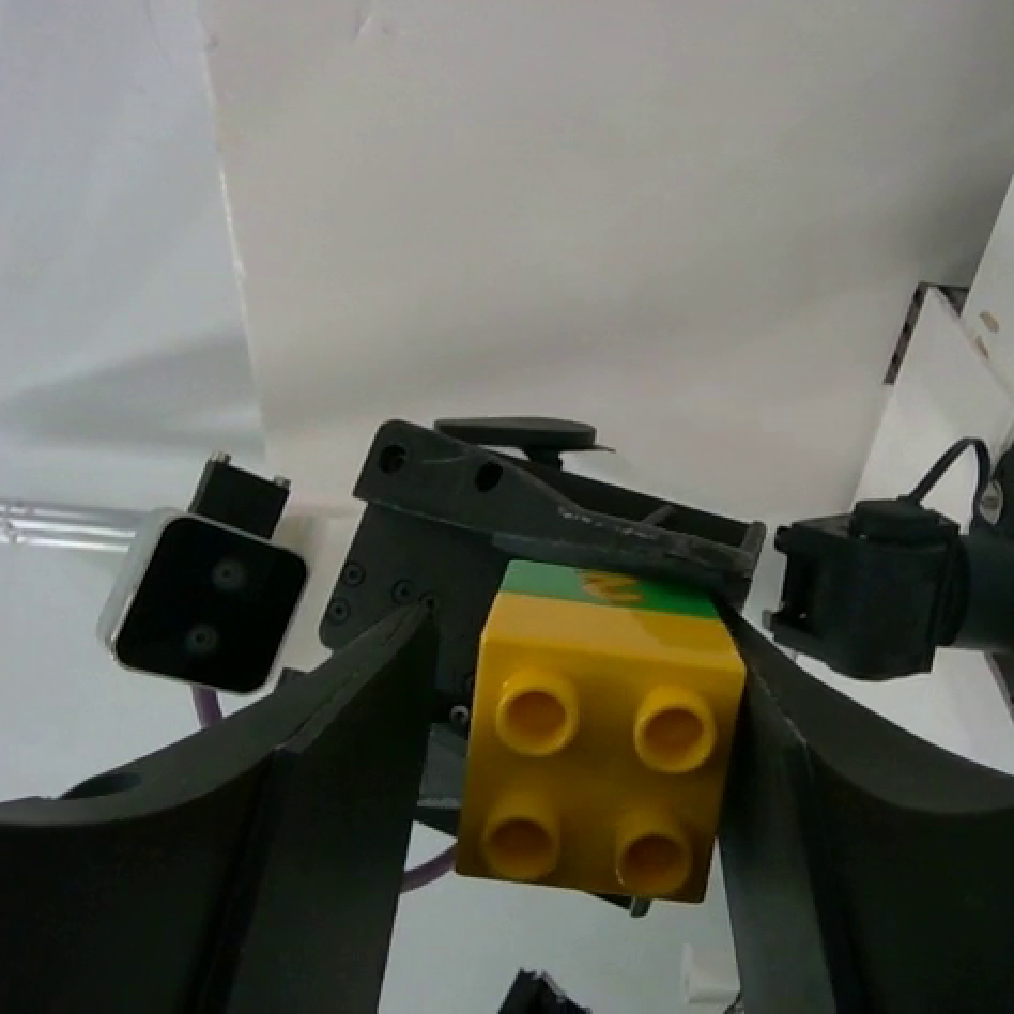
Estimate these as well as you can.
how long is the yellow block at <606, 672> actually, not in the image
4.7 centimeters or so.

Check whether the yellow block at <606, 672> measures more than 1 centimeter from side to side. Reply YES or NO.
YES

